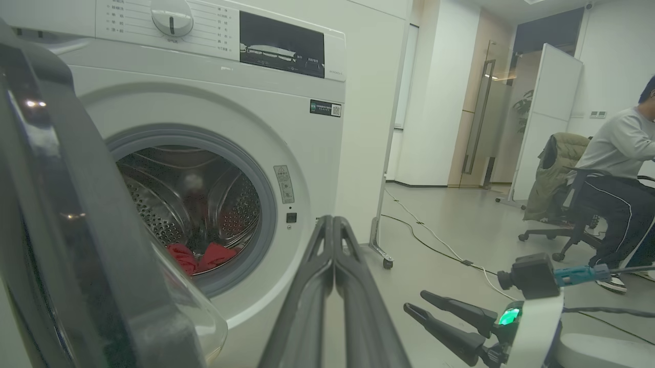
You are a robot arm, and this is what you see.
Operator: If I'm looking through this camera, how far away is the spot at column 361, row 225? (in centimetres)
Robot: 133.7
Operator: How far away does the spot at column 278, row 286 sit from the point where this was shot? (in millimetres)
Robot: 526
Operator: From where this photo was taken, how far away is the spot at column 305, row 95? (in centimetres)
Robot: 40.2
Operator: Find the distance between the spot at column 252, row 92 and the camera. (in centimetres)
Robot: 36.6
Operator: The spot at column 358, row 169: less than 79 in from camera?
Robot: yep
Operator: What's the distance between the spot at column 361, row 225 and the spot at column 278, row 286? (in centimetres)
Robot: 85.9
